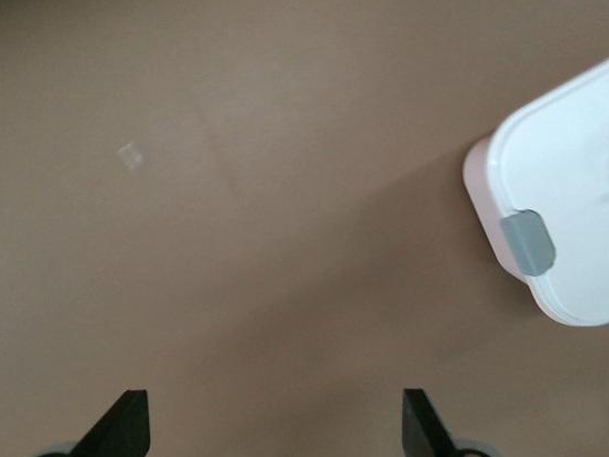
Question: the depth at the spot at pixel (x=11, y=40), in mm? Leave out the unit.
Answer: 500

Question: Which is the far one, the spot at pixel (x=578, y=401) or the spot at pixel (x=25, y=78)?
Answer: spot at pixel (x=578, y=401)

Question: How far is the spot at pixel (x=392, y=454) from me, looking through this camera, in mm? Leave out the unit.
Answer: 621

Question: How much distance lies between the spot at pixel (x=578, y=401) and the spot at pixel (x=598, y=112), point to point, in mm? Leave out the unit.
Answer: 442

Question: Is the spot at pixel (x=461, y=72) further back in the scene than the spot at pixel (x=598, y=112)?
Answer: Yes

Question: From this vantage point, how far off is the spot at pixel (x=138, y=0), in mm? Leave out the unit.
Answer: 502

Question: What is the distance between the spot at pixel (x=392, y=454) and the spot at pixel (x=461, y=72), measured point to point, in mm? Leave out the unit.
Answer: 535

